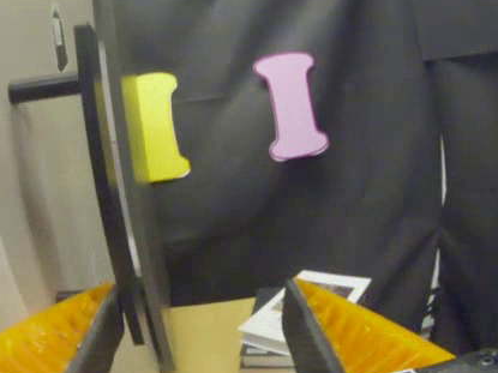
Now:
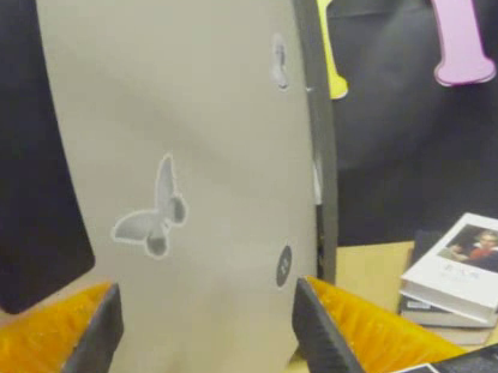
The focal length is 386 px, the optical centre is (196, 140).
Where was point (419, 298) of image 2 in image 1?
[257, 345]
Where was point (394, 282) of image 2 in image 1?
[234, 333]
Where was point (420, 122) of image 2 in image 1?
[257, 195]
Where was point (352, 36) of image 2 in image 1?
[193, 120]
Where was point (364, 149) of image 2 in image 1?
[205, 221]
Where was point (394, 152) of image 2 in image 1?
[233, 221]
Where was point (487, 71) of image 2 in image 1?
[320, 144]
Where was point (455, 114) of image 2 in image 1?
[291, 184]
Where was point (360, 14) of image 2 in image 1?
[202, 99]
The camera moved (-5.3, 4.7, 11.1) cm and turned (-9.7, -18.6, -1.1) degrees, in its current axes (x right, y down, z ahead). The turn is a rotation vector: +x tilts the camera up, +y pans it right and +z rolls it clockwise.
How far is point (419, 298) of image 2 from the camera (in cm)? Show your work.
In image 1: (257, 345)
Lens distortion: too large to triangulate
Estimated depth: about 46.0 cm
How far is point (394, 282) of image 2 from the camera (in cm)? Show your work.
In image 1: (234, 333)
Lens distortion: too large to triangulate
Estimated depth: about 60.8 cm
